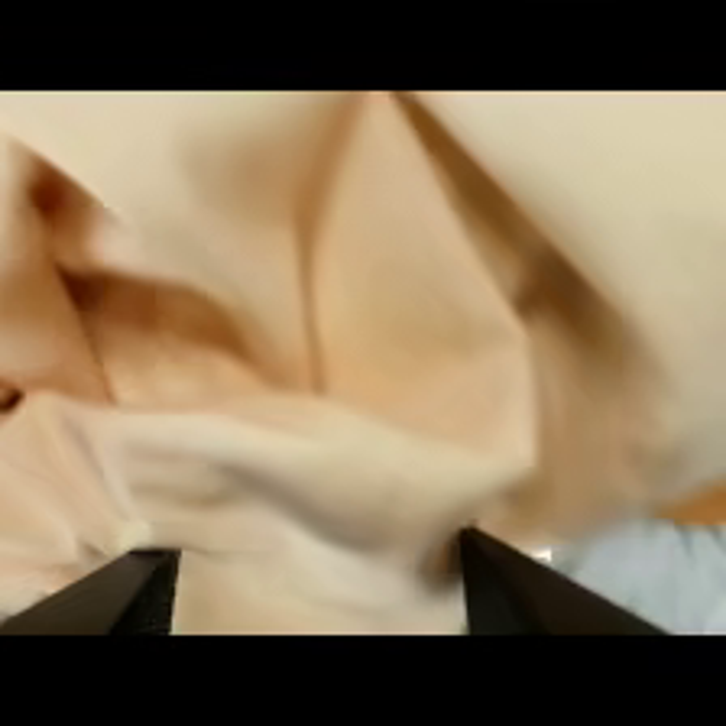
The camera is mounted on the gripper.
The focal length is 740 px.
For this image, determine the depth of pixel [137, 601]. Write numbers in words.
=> Six inches.
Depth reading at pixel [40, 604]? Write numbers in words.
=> Six inches.
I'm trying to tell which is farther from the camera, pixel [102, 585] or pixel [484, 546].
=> Pixel [484, 546].
